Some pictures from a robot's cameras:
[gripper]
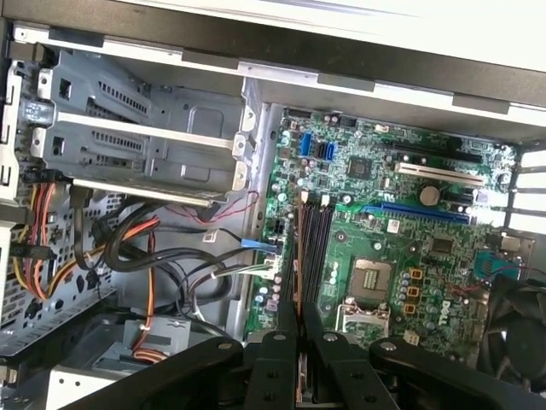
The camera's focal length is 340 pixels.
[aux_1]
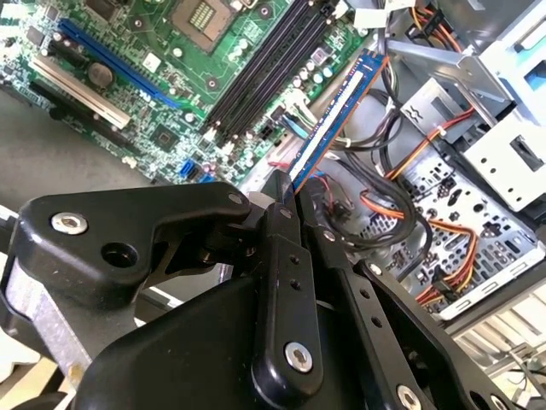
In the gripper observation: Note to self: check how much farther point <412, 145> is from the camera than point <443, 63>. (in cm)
15.3
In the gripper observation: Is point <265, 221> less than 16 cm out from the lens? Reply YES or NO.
NO.
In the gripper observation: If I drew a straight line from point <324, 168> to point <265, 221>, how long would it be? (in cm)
8.0
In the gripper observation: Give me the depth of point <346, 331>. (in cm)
35.1
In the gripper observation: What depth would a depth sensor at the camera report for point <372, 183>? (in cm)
34.1
